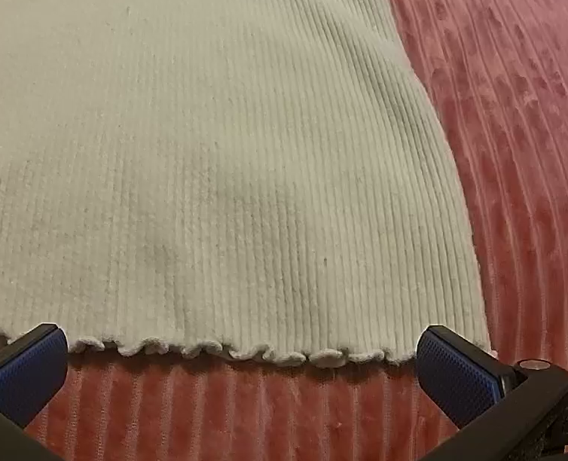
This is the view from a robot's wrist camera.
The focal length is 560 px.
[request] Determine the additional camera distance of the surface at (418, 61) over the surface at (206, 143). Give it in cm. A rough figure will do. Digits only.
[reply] 4
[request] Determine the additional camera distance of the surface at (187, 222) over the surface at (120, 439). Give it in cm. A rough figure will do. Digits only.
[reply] 4
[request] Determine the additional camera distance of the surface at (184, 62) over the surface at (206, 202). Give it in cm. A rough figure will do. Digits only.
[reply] 4
